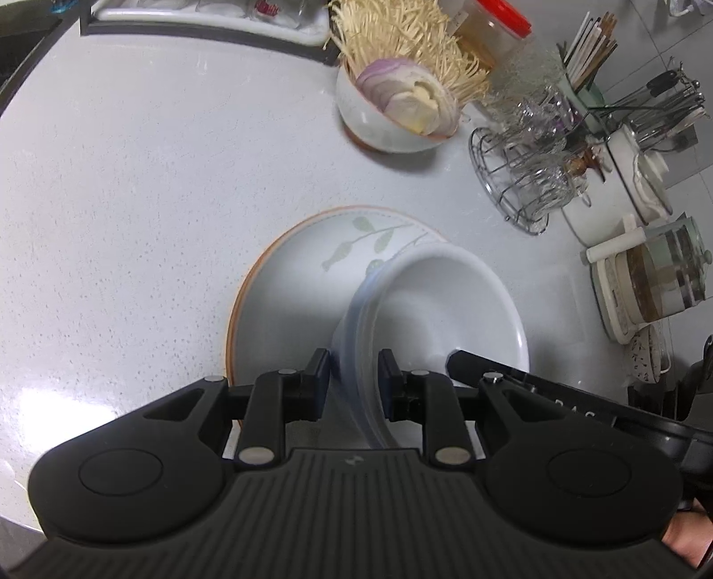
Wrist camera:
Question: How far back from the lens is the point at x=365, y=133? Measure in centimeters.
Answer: 25.8 centimeters.

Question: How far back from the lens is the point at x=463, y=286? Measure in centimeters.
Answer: 17.5 centimeters.

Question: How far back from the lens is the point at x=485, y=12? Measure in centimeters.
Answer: 29.9 centimeters.

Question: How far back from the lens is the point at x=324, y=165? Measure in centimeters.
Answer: 26.8 centimeters.

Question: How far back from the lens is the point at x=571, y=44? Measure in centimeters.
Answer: 32.6 centimeters.

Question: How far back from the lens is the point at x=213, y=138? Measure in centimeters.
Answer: 22.5 centimeters.

